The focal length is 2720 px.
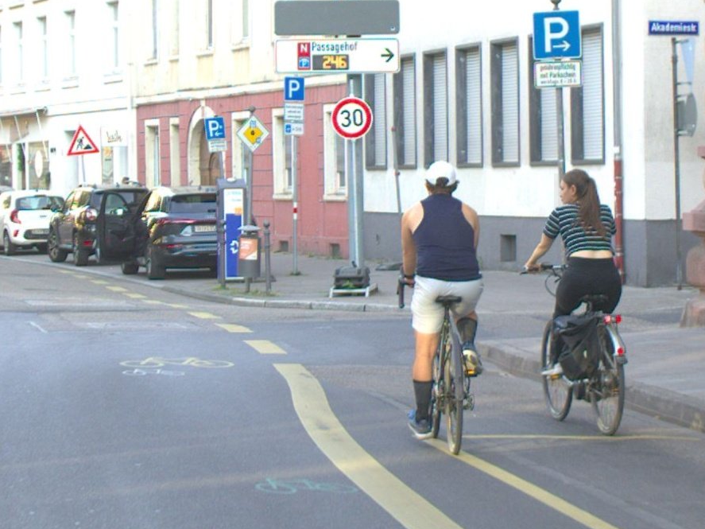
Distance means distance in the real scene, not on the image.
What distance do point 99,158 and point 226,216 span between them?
29154mm

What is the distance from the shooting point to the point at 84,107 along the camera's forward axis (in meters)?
75.4

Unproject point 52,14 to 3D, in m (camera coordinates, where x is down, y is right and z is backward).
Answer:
(-7.18, -8.66, -78.34)

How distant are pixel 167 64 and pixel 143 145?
3.16 meters

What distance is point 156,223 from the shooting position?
49.7 metres

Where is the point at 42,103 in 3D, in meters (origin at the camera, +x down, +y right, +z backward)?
(-4.66, -9.02, -78.89)

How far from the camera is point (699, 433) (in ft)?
57.8

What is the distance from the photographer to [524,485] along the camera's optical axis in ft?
46.5

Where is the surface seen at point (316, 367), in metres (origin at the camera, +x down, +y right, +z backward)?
(0.86, -0.30, -22.94)

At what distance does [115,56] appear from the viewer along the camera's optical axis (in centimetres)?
7255

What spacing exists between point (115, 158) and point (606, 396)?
55.5 m

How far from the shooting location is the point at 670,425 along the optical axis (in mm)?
18169

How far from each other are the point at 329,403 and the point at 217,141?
44.8 metres

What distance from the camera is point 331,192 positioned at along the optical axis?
55.5 meters

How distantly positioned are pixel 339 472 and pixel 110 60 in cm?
5934

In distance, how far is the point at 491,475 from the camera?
1456 cm

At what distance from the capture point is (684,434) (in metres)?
17.5
